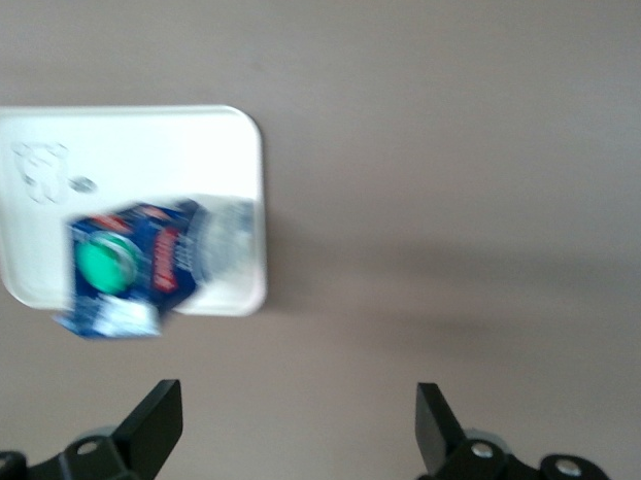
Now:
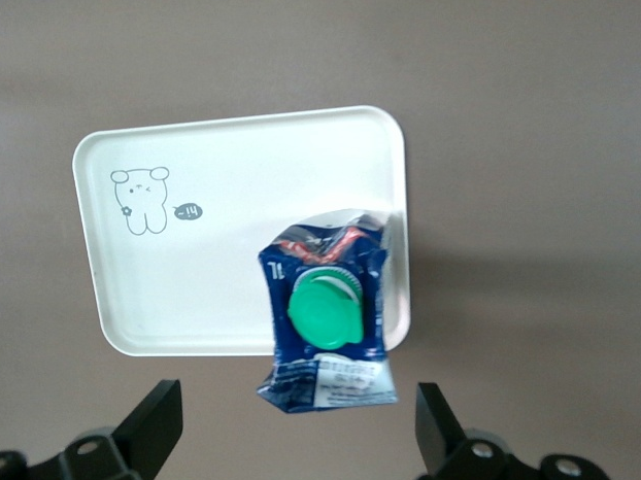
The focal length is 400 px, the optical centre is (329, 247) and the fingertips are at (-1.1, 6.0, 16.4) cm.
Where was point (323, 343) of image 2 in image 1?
[101, 288]
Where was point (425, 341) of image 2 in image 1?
[283, 311]
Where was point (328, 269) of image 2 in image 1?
[115, 237]
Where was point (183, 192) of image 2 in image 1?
[78, 167]
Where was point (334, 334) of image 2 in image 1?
[104, 282]
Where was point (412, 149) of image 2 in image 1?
[271, 146]
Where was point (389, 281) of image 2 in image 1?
[236, 256]
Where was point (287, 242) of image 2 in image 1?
[100, 216]
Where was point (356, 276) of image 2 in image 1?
[136, 245]
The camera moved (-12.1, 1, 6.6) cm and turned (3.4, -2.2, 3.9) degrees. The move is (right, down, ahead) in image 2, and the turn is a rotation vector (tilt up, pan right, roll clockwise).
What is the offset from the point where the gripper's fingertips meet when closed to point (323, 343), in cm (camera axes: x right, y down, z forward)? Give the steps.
In image 1: (101, 288)
Lens distortion: small
Without the rotation = (101, 288) rotated by (-3.4, 2.2, -3.9) degrees = (123, 326)
Parallax in x = 123 - 323 = -200 px
Pixels from centre = 123 - 329 = -206 px
Depth = (focal length * move right - pixels from centre * move ahead) / parallax = (400 * (-12.1) - (-206) * 6.6) / (-200) = (-4840 - (-1359.6)) / (-200) = -3480.4 / (-200) = 17.4 cm
Right of the camera = (x - centre x) * depth / focal length = (323 - 329) * 17.4 / 400 = -0.3 cm
Down from the camera = (y - centre y) * depth / focal length = (343 - 247) * 17.4 / 400 = 4.2 cm
Offset = (right, down, depth) - fingertips = (-0.3, 4.2, 17.4) - (-1.1, 6.0, 16.4) = (0.8, -1.8, 1.0) cm
Between the fingers? maybe
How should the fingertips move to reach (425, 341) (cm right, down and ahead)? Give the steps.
In image 1: (283, 311)
Lens distortion: small
Without the rotation = (283, 311) rotated by (-3.4, 2.2, -3.9) degrees = (303, 338)
Parallax in x = 303 - 425 = -122 px
Pixels from centre = 303 - 329 = -26 px
Depth = (focal length * move right - pixels from centre * move ahead) / parallax = (400 * (-12.1) - (-26) * 6.6) / (-122) = (-4840 - (-171.6)) / (-122) = -4668.4 / (-122) = 38.3 cm
Right of the camera = (x - centre x) * depth / focal length = (425 - 329) * 38.3 / 400 = 9.2 cm
Down from the camera = (y - centre y) * depth / focal length = (341 - 247) * 38.3 / 400 = 9.0 cm
Offset = (right, down, depth) - fingertips = (9.2, 9.0, 38.3) - (-1.1, 6.0, 16.4) = (10.3, 3.0, 21.9) cm
Between the fingers? no
